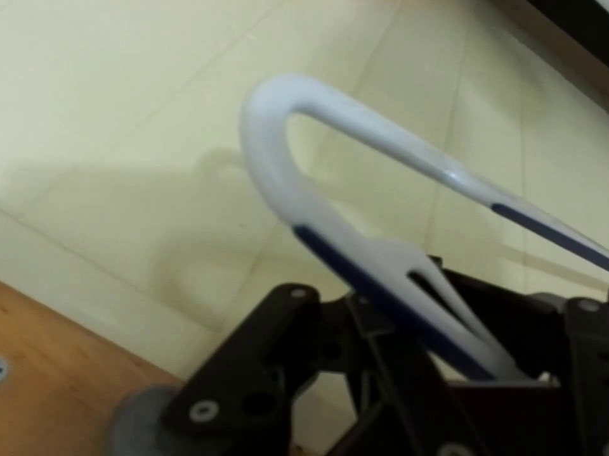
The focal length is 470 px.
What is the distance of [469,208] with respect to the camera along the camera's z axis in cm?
34.8

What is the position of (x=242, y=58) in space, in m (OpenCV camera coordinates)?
(-0.042, -0.114, 0.318)

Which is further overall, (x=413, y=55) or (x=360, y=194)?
(x=413, y=55)

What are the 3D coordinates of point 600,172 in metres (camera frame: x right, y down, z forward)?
(0.341, -0.064, 0.514)

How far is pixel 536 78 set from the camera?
1.904ft

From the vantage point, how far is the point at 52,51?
244 mm

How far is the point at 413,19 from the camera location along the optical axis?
1.636ft

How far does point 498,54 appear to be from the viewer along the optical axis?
22.21 inches

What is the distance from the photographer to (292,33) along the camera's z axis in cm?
36.7

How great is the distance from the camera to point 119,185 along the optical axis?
0.22m

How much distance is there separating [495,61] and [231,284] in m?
0.48

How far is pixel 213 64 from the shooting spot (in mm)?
301

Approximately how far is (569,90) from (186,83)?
1.828 ft

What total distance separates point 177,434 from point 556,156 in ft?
1.65

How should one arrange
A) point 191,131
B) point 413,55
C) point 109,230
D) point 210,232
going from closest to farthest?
1. point 109,230
2. point 210,232
3. point 191,131
4. point 413,55

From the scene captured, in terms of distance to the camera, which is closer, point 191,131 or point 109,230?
point 109,230

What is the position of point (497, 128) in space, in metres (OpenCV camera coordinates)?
(0.191, -0.099, 0.451)

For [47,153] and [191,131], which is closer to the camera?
[47,153]

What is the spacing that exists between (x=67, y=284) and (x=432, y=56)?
42.2cm

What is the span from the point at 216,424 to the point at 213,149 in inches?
7.67

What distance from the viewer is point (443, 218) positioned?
32.6 centimetres

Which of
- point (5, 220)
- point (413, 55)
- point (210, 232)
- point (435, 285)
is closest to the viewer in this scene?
point (435, 285)

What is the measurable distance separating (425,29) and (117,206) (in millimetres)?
416
